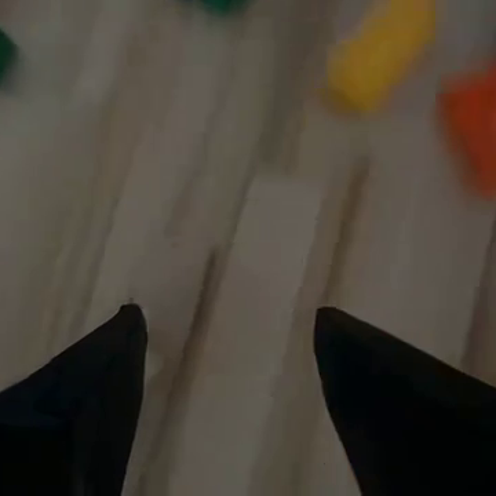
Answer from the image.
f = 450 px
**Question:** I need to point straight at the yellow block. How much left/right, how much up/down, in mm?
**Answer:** 83 to the right and 70 up

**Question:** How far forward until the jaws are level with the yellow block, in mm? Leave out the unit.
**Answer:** 160

